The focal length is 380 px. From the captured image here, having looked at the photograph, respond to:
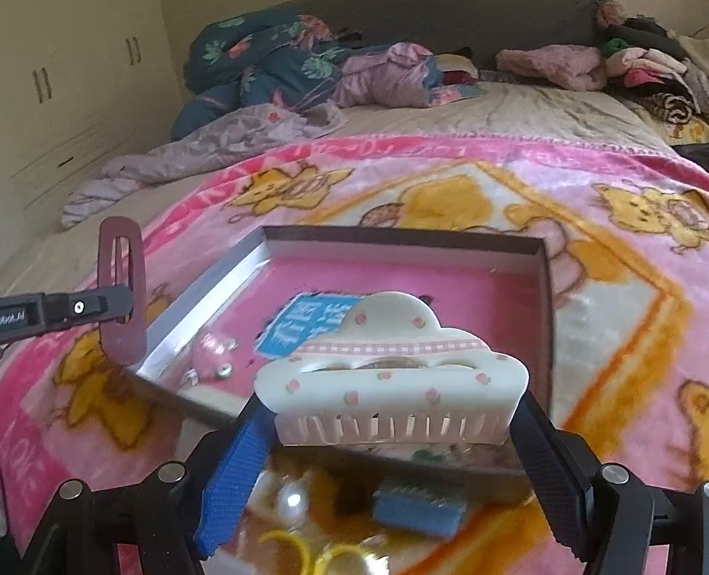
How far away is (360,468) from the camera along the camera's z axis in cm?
18.9

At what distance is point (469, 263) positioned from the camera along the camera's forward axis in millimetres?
343

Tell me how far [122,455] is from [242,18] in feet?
5.272

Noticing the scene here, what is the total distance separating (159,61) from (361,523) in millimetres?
3107

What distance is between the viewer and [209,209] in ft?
2.011

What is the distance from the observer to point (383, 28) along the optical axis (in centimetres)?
169.2

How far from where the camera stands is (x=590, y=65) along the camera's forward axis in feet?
3.880

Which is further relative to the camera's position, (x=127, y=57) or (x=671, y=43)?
(x=127, y=57)

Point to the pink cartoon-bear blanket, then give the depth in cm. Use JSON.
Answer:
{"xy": [707, 364], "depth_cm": 19.2}

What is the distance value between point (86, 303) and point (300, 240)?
0.262 metres

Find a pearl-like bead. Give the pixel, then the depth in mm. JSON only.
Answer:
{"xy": [294, 500], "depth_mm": 170}

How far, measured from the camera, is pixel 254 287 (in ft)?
1.265

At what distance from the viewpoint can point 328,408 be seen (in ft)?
0.312

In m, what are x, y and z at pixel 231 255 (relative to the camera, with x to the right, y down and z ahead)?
(-0.129, -0.034, 0.384)

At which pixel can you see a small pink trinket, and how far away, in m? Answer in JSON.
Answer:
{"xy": [214, 354], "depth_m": 0.272}

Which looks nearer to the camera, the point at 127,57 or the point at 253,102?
the point at 253,102

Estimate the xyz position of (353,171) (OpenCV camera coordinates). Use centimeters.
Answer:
(-0.3, -19.5, 62.2)

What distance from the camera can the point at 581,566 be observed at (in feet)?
0.419

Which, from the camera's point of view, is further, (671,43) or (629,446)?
(671,43)

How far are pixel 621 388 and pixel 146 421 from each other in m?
0.357

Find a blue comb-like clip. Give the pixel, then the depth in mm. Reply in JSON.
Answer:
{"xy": [419, 512], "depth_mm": 158}
